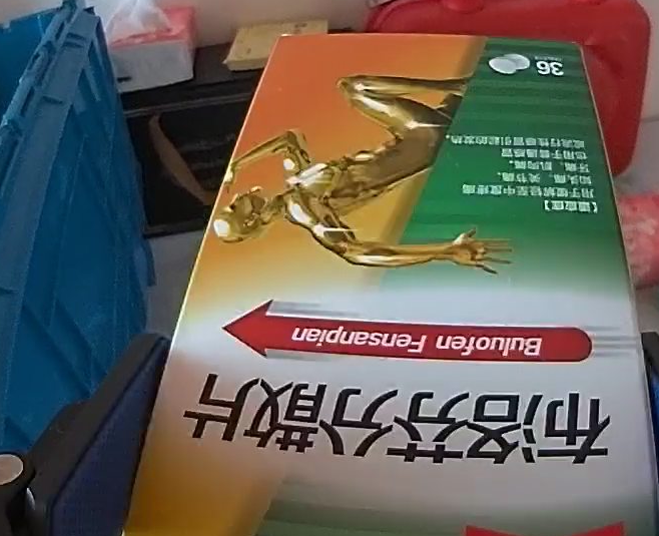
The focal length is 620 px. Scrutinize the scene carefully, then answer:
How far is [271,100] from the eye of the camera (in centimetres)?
14.7

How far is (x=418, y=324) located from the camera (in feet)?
0.358

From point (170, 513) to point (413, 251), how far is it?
0.066 metres

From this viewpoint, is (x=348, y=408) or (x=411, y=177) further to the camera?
(x=411, y=177)

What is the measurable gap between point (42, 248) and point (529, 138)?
0.771ft

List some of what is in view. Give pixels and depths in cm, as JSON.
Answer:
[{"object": "blue crate", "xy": [32, 287], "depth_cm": 25.3}, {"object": "large orange-and-green medicine box", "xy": [403, 337], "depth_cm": 10.8}]

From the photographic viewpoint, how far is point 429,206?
123 millimetres

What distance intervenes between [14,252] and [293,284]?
0.191 meters

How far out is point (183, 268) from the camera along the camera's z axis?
2.173ft

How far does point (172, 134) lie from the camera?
606 mm

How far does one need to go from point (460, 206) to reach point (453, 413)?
0.044 m

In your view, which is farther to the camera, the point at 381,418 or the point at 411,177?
the point at 411,177

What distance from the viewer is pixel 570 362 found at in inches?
3.94

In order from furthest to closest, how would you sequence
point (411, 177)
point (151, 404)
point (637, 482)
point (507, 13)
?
1. point (507, 13)
2. point (411, 177)
3. point (151, 404)
4. point (637, 482)

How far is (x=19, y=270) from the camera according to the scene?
9.71 inches

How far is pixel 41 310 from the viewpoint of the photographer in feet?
0.842

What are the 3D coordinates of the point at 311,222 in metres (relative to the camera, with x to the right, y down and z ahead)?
(-0.004, -0.009, 0.125)

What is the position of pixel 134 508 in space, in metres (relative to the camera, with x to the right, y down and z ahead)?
(-0.033, 0.041, 0.095)
